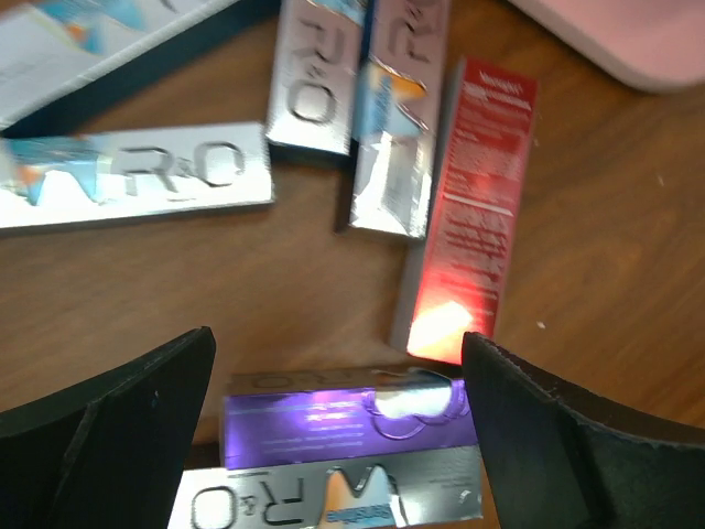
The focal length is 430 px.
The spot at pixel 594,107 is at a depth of 34 centimeters.
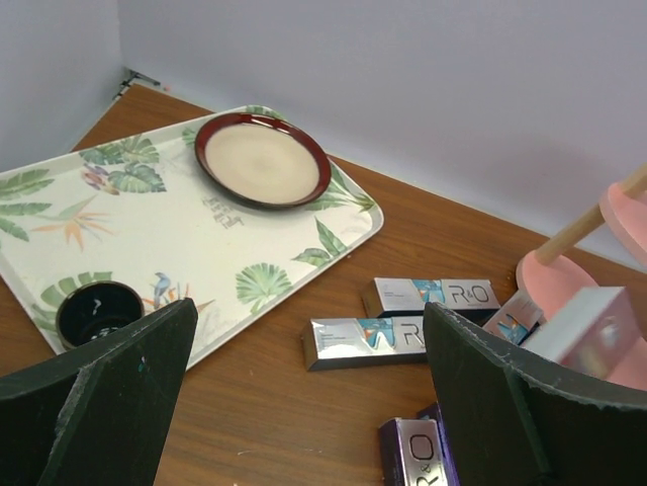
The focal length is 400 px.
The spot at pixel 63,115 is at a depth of 53 centimeters.
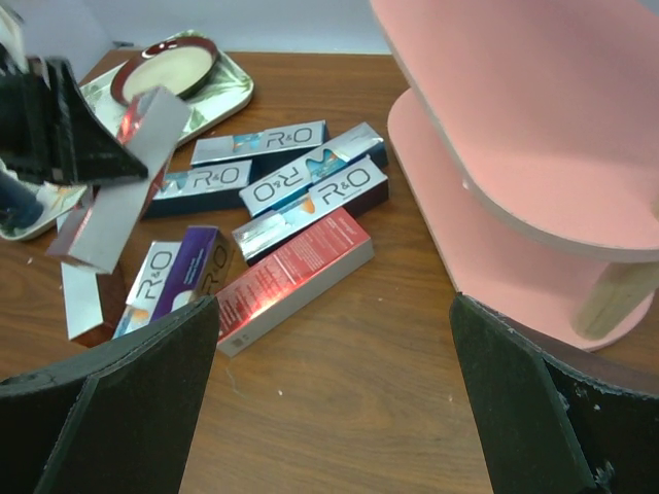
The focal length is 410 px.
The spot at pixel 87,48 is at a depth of 85 centimeters.
